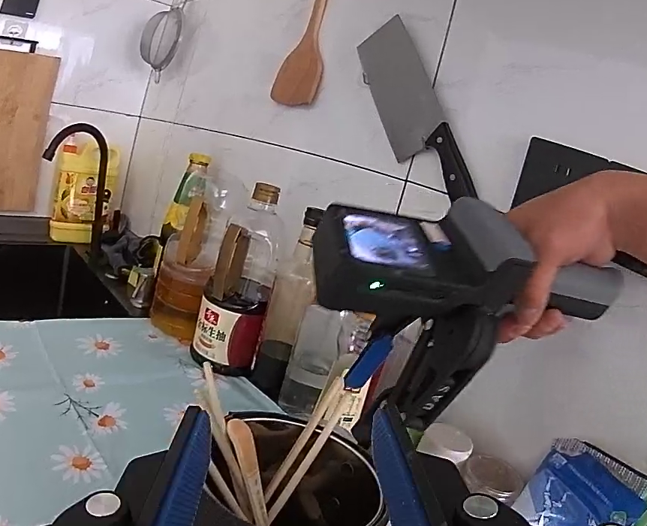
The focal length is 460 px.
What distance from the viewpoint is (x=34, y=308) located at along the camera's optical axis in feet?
3.001

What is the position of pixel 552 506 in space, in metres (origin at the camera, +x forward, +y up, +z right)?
(0.339, -0.212, 0.211)

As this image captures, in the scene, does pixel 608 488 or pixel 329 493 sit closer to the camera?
pixel 329 493

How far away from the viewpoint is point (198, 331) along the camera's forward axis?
0.616 m

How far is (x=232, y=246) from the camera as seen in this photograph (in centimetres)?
57.9

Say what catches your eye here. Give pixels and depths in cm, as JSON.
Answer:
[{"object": "sink", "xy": [15, 274], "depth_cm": 86.3}]

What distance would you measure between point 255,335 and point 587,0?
575mm

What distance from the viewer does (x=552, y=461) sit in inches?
14.61

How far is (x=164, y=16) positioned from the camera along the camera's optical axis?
0.886 meters

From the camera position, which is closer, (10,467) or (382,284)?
(382,284)

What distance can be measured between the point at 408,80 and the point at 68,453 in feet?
1.787

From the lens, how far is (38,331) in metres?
0.554

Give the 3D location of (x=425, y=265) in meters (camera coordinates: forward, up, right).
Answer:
(0.257, -0.001, 0.058)

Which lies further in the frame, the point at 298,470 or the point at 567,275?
the point at 567,275

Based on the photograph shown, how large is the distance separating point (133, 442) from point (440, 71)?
52.9 centimetres

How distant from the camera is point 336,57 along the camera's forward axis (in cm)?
61.5

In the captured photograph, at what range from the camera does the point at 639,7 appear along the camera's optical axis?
0.335 m

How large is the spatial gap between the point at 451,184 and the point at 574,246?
223 millimetres
